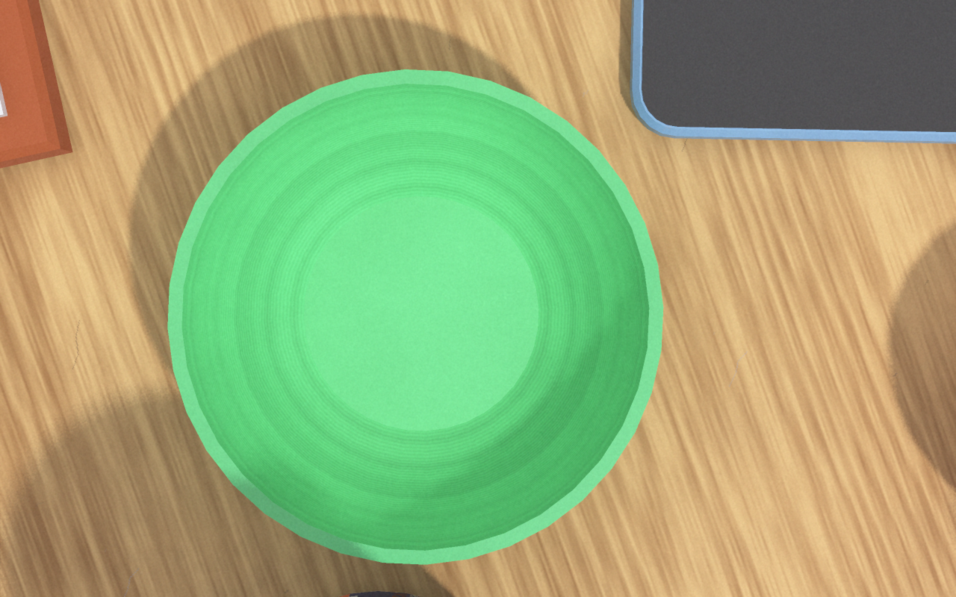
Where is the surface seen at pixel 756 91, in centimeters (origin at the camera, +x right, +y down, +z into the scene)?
(6.4, -4.8, 33.1)

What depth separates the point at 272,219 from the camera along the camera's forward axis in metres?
0.325

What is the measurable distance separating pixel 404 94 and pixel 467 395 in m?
0.073

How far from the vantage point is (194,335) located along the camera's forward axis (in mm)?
310

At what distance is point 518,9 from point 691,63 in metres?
0.043

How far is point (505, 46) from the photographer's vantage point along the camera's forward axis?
0.339 metres

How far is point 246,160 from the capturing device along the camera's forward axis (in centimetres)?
30.6

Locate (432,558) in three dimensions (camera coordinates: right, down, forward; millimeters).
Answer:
(-10, 55, 306)

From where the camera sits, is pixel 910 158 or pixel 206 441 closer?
pixel 206 441

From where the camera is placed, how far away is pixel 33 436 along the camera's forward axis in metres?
0.341

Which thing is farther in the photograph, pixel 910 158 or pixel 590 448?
pixel 910 158

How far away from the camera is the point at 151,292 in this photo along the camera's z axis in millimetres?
340

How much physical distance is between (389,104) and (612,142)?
5.8cm

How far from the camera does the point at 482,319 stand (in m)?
0.336

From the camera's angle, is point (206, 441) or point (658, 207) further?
point (658, 207)

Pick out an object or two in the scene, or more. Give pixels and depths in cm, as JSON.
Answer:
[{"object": "bowl", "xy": [415, 316], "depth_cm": 33.6}]

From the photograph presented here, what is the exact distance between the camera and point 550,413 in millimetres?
328
